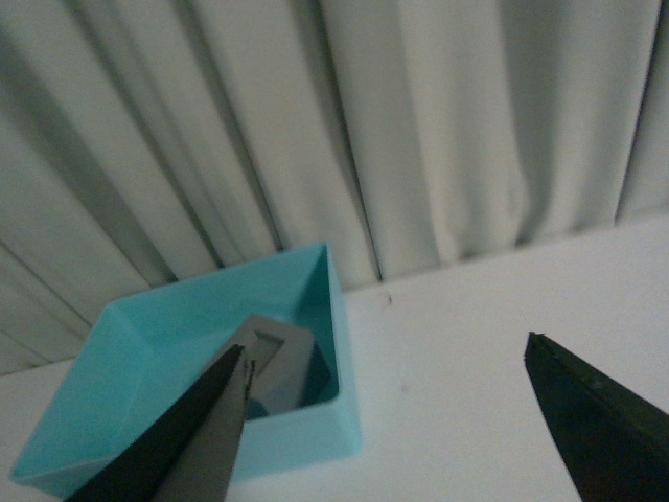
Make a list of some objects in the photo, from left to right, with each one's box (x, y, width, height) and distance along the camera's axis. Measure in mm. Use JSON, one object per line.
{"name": "white curtain", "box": [0, 0, 669, 372], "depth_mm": 439}
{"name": "gray plastic object", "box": [212, 315, 118, 103], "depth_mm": 415}

